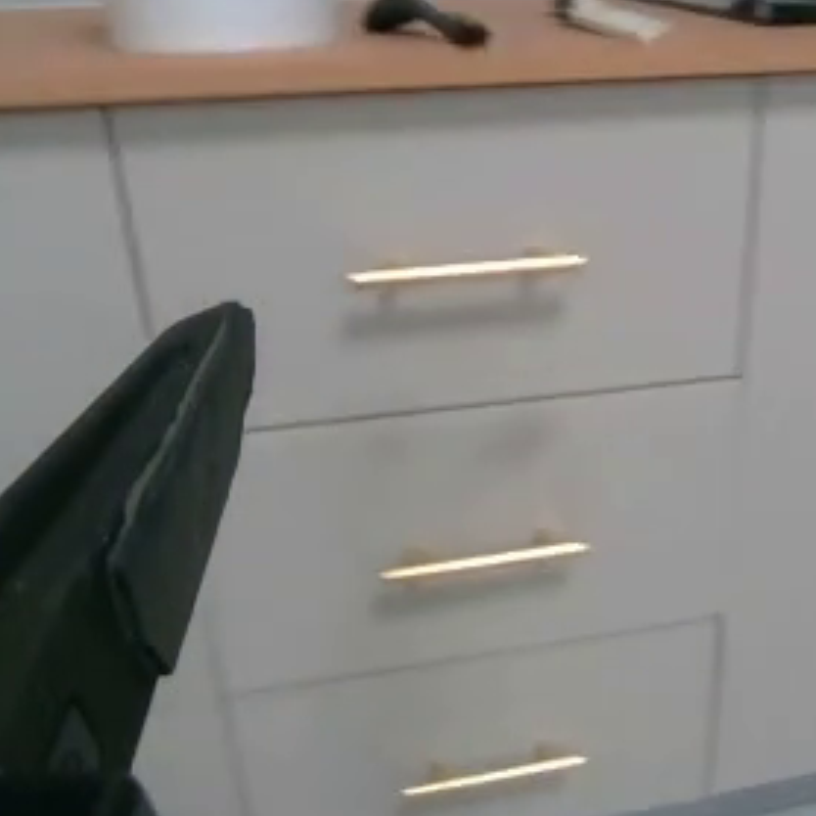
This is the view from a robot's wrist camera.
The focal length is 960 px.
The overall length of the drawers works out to 39 cm.
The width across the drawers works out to 21 cm.
